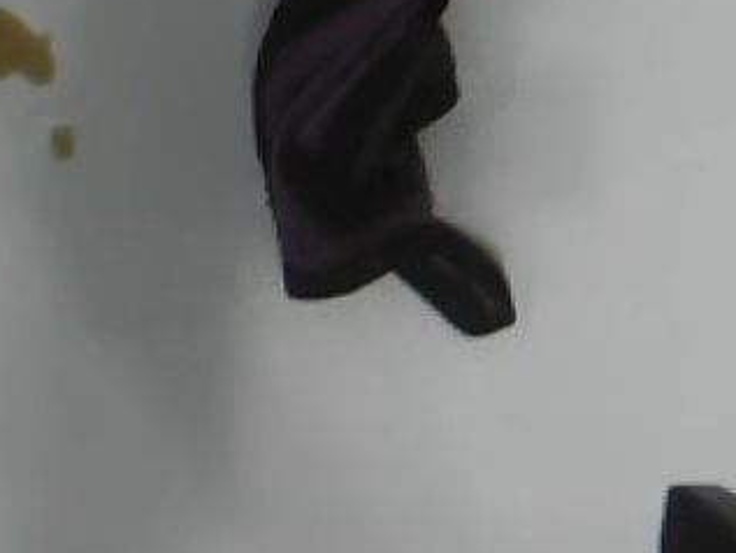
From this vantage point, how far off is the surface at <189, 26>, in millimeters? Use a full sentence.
From the lens, the surface at <189, 26> is about 305 millimeters away.
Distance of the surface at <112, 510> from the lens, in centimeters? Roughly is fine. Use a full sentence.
The estimated depth of the surface at <112, 510> from the camera is 33 centimeters.
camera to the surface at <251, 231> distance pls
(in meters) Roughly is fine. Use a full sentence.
The range from the camera to the surface at <251, 231> is 0.31 meters.
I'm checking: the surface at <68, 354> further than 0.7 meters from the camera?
No
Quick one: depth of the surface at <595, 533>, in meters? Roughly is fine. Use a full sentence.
The surface at <595, 533> is at a depth of 0.30 meters.
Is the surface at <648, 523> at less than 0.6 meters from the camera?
Yes
